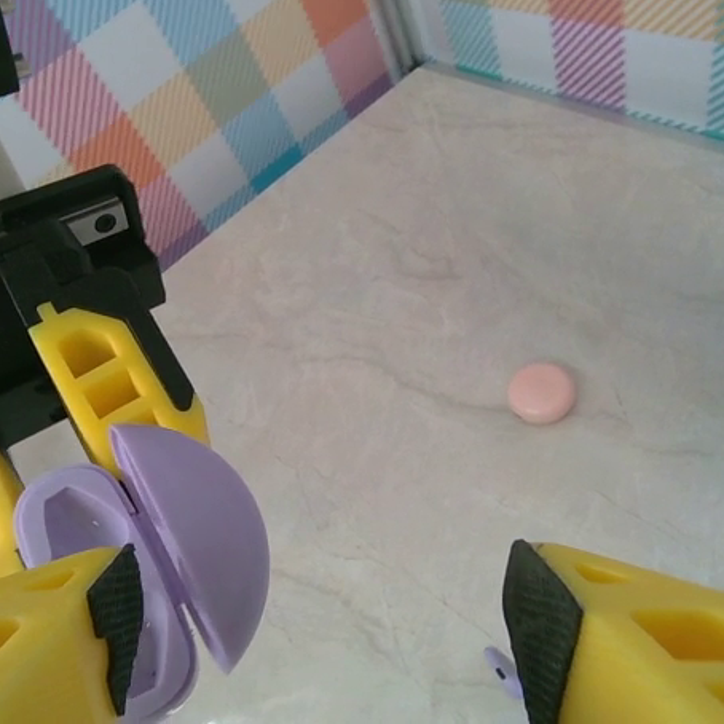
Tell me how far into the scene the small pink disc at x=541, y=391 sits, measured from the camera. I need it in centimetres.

46.5

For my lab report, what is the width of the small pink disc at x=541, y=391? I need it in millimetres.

48

